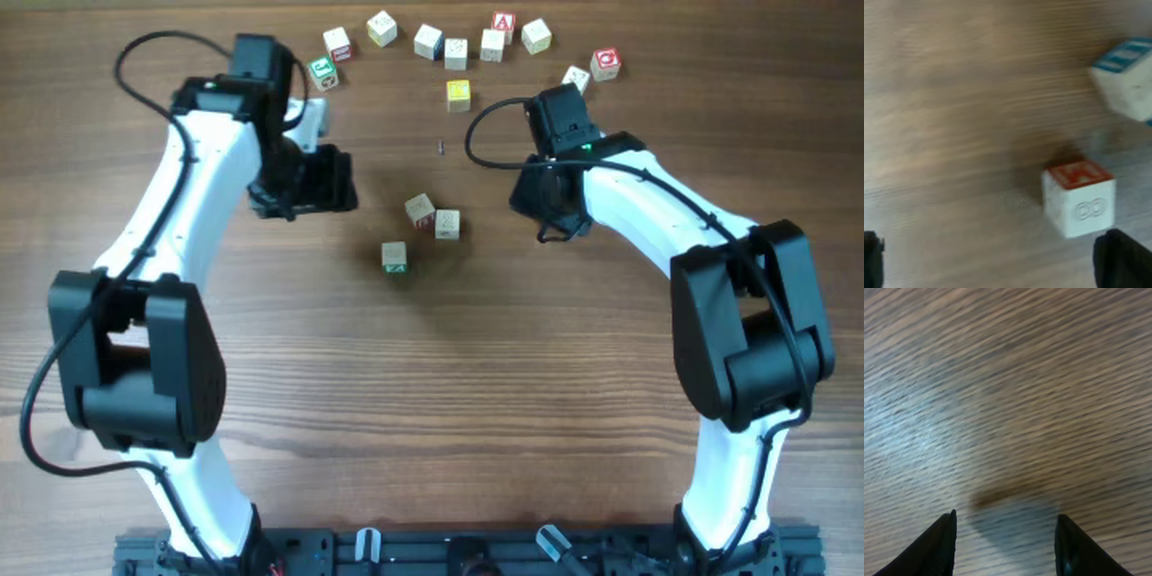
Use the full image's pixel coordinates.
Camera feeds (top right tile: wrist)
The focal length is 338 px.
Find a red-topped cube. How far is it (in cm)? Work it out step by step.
Location: (1077, 196)
Edge pixels: (1071, 161), (1089, 234)
Size in pixels = sqrt((1089 - 1071)^2 + (234 - 161)^2) = 75 px
Actual size: about 4.2 cm
Distance from the camera = focal length * actual size / size in pixels = 338 * 4.2 / 75 = 18.9 cm
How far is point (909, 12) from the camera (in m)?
0.155
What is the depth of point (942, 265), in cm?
20.4
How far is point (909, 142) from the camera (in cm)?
17.5
